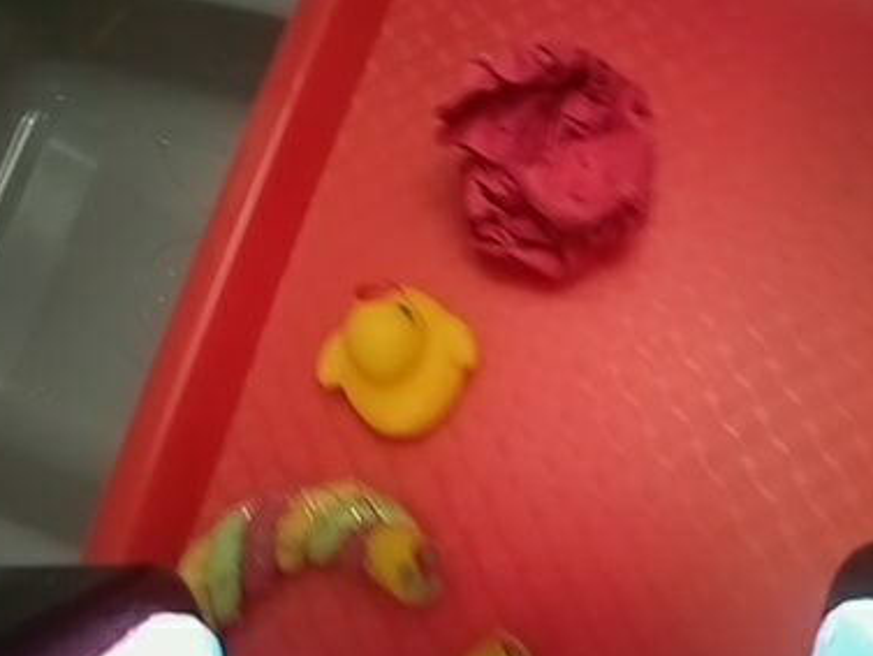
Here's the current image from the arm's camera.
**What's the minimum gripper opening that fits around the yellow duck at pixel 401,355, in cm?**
3.1 cm

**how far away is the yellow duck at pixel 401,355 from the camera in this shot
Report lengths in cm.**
17.1 cm

